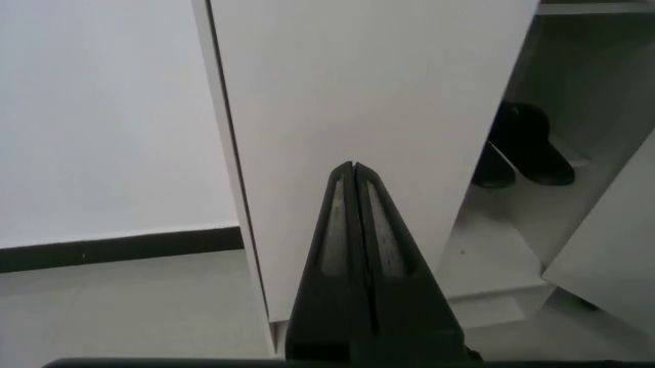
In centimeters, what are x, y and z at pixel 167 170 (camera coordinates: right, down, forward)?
(-27.8, -3.1, 58.7)

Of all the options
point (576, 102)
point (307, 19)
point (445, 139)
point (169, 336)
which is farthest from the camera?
point (169, 336)

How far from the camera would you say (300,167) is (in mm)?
285

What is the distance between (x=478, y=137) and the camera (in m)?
0.296

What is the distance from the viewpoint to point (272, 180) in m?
0.288

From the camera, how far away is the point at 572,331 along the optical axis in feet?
2.023

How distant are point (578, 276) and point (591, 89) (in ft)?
0.888

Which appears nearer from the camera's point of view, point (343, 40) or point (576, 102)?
point (343, 40)

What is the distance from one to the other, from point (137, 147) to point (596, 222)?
690 mm

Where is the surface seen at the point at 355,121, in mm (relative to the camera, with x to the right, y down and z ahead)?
(24, -53, 266)

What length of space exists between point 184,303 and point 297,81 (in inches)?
21.82

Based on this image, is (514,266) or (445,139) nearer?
(445,139)

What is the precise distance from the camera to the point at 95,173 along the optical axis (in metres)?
0.571

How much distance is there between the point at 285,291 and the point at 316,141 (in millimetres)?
214

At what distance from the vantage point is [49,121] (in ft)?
1.667

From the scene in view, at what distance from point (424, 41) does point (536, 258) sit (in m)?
0.500

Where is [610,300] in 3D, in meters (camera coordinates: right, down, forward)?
(0.414, 0.163, 0.479)

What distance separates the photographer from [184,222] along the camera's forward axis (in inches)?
26.09

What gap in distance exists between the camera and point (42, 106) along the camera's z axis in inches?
19.41

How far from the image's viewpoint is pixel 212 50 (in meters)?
0.209

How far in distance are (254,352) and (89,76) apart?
502mm

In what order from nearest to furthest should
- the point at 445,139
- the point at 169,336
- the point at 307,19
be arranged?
1. the point at 307,19
2. the point at 445,139
3. the point at 169,336

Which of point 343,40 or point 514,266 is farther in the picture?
point 514,266
